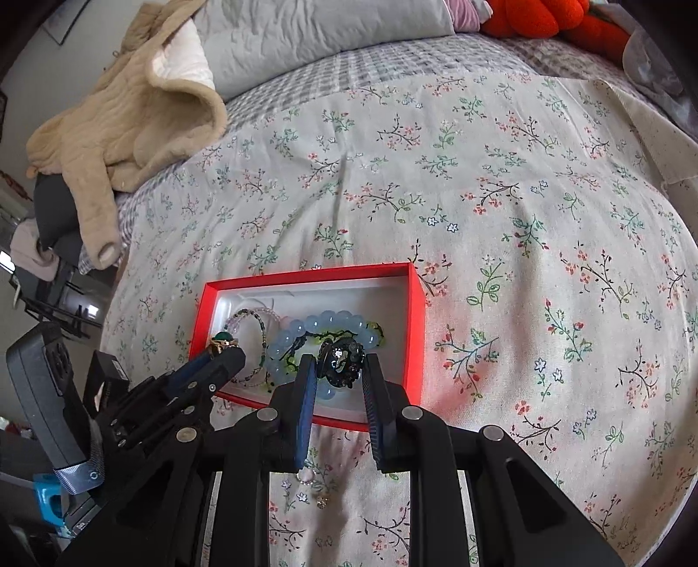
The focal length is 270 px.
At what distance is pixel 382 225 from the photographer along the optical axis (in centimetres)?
22.8

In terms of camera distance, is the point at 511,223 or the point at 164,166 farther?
the point at 164,166

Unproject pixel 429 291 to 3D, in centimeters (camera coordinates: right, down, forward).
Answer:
(6.6, -0.3, 19.4)

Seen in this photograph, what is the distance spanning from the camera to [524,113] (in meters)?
0.213

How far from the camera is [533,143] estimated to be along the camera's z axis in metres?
0.216

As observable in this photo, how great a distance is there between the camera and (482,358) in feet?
0.528

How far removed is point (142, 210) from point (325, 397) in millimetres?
641

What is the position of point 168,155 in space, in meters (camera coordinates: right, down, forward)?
(-0.371, -0.299, 0.429)

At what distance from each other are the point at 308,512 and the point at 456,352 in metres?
0.174

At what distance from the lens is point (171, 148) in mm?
417

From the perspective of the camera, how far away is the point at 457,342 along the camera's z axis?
0.565 feet

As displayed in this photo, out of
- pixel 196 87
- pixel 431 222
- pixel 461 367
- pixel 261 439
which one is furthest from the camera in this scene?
pixel 196 87

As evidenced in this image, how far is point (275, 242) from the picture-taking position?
11.04 inches

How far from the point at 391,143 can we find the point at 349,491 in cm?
35.9

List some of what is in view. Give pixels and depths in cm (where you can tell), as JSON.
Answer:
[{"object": "beige fleece garment", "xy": [130, 127]}, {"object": "pale blue bead bracelet", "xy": [323, 320]}, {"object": "red jewelry box", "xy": [416, 314], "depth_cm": 14.7}, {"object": "black ornate ring", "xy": [341, 362]}, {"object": "dark green stone", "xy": [224, 337], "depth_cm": 19.0}]

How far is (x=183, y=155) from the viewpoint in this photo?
395 millimetres

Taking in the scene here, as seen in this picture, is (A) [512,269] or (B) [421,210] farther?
(B) [421,210]

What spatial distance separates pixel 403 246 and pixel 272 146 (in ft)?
0.868
